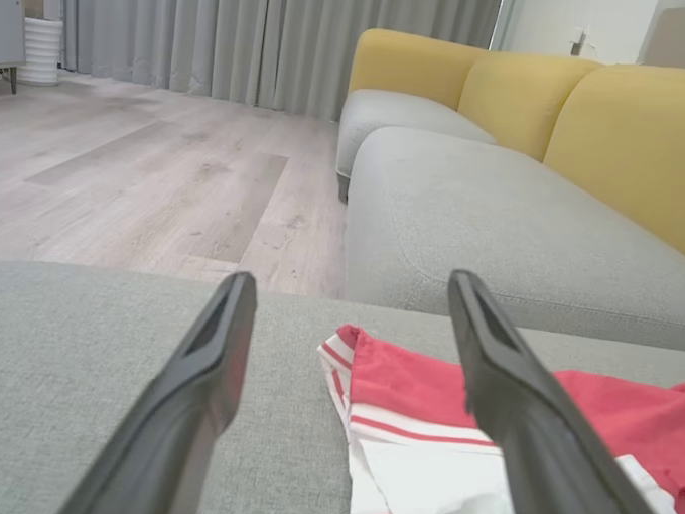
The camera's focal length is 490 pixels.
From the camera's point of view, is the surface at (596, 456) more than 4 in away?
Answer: No.
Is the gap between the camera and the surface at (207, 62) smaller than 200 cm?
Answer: No.
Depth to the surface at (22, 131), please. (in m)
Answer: Approximately 1.920 m.
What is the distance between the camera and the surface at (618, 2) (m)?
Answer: Approximately 1.829 m.
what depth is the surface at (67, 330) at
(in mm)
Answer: Approximately 318 mm.
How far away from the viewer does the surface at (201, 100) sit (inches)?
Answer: Approximately 131.9 in.
